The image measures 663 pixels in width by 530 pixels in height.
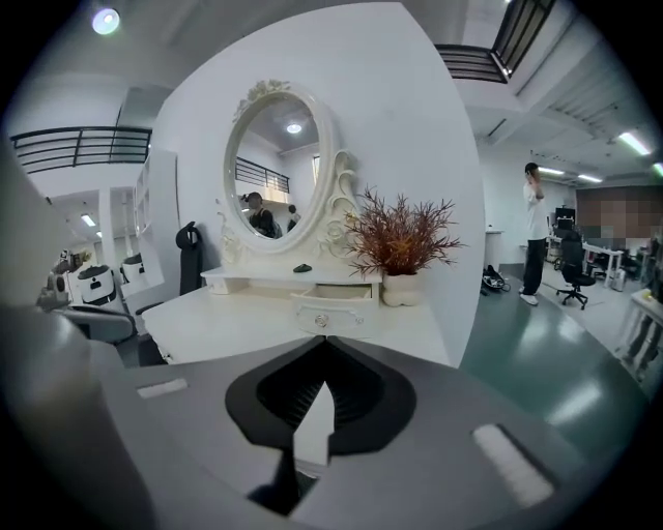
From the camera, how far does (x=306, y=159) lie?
45.2cm

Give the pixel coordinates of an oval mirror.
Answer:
(275,171)

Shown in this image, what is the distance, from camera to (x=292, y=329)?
33.4 centimetres

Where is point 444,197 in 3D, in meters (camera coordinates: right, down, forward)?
(0.297, -0.173, 0.340)

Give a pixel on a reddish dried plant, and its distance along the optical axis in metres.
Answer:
(399, 239), 0.324 metres

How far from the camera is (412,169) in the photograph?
0.35 meters

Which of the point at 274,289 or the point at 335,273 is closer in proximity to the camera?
the point at 335,273

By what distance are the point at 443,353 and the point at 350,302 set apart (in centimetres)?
18.8

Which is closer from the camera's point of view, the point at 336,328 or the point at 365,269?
the point at 336,328

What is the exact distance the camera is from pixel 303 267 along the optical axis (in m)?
0.45

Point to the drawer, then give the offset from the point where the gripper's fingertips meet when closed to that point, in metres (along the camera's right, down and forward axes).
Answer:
(329, 305), offset (0.004, 0.025, 0.173)

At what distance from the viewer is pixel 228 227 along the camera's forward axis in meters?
0.61

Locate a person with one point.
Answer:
(534,233)

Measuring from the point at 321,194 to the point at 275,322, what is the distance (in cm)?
37.2

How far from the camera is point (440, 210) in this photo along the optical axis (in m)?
0.34

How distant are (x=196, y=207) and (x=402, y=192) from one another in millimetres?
1188

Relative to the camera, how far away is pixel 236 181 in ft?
1.88

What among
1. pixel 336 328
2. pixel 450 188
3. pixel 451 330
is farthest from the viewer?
pixel 451 330

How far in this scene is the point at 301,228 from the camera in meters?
0.48

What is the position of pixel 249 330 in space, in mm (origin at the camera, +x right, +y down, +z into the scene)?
(-199, 164, 337)

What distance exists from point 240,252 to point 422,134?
767mm
